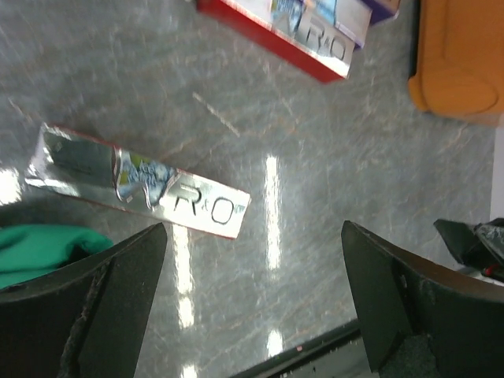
Looking at this frame, how far are the fingertips from the green cloth @ x=34, y=250 in centimetres?

14.6

